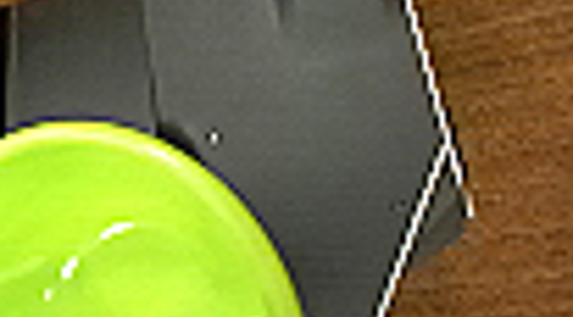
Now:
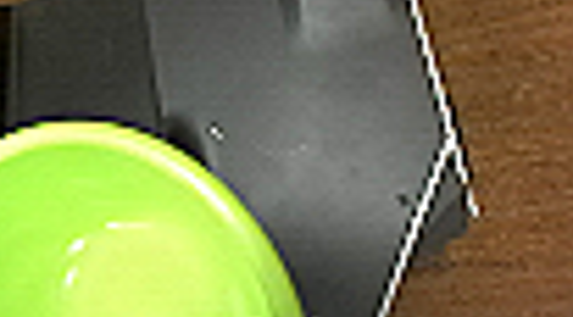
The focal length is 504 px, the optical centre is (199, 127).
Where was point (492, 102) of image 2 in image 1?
[484, 101]
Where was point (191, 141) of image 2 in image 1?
[191, 145]
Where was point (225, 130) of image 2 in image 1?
[224, 136]
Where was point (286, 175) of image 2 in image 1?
[284, 179]
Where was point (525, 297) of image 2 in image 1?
[521, 297]
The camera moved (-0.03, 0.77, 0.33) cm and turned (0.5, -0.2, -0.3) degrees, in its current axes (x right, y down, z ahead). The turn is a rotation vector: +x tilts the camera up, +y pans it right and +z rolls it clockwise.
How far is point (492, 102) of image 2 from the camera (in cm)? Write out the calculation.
Match in image 1: (484, 101)
Lens distortion: small
With the camera's turn undone = (484, 101) rotated by (-0.5, 0.2, 0.3) degrees = (486, 107)
Parallax in x = 486 - 492 = -6 px, too small to triangulate
Depth by eye: about 52.7 cm
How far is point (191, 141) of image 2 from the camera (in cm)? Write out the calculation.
Match in image 1: (191, 145)
Lens distortion: small
With the camera's turn undone = (191, 145) rotated by (-0.5, 0.2, 0.3) degrees = (193, 149)
Parallax in y = 149 - 141 = 8 px, too small to triangulate
Depth by eye: about 43.8 cm
